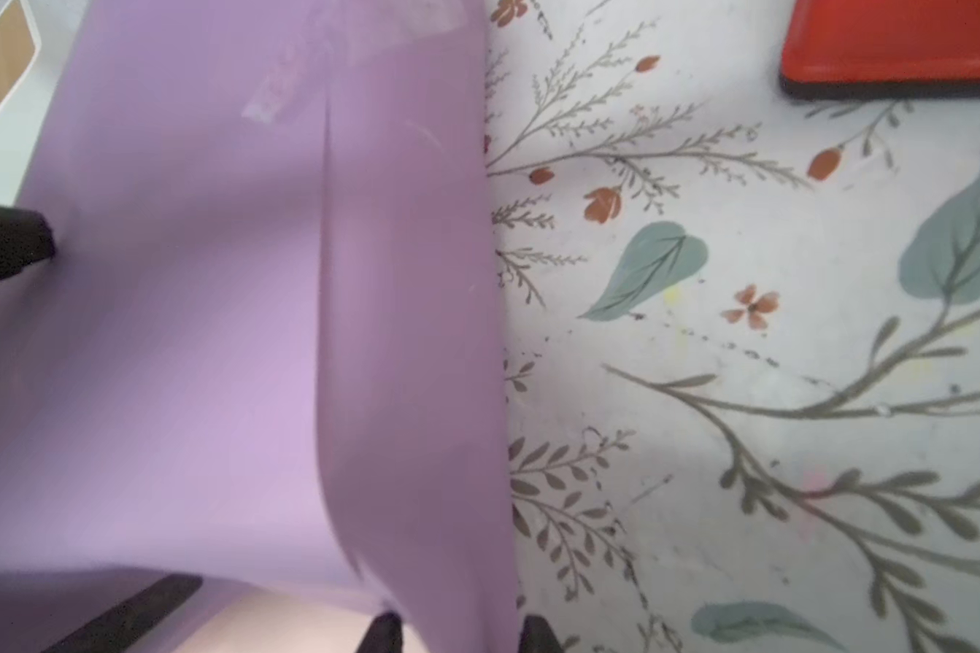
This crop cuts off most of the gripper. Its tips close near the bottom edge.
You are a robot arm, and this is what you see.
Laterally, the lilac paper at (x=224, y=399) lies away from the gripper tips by 0.04 metres to the left.
